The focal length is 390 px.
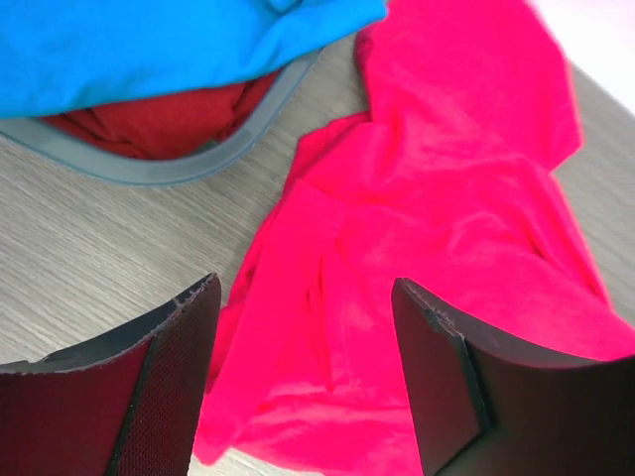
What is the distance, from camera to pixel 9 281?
24.7 cm

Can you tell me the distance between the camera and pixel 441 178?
1.004 ft

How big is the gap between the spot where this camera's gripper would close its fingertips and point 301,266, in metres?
0.11

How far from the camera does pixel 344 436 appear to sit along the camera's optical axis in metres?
0.28

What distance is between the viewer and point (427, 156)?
0.963 ft

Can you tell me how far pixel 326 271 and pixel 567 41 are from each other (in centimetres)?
32.1

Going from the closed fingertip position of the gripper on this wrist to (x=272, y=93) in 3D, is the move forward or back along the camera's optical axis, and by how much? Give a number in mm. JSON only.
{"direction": "forward", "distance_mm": 70}

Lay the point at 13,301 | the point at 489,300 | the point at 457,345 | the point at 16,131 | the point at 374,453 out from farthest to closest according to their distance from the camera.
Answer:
the point at 489,300 > the point at 374,453 > the point at 13,301 > the point at 16,131 > the point at 457,345

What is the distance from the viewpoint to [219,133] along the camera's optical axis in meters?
0.22

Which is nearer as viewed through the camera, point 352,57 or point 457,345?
point 457,345

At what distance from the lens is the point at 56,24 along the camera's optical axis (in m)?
0.18

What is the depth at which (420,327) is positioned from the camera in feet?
0.38

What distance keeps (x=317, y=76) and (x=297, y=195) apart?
0.11 meters

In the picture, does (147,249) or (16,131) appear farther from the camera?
(147,249)

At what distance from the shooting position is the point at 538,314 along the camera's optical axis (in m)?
0.32

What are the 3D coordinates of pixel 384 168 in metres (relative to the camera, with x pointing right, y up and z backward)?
(0.048, 0.053, -0.286)

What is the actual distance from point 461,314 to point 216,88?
0.17 m

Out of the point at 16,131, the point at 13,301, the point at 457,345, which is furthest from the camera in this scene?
the point at 13,301

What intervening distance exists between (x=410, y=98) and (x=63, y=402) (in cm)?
29.0

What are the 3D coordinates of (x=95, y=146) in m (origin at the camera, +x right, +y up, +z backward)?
(-0.113, 0.048, -0.195)

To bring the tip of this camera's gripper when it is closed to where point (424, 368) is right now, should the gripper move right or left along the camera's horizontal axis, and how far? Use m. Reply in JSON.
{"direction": "right", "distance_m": 0.033}

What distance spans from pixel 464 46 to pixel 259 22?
7.56 inches

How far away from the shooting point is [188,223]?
0.898 ft

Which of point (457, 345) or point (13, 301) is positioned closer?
point (457, 345)

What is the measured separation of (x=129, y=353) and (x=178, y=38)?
0.18m

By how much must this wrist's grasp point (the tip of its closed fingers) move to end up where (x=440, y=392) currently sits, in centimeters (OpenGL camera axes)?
(3.4, -2.0, 5.2)

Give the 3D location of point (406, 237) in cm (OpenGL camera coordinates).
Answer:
(6.7, 0.2, -29.6)
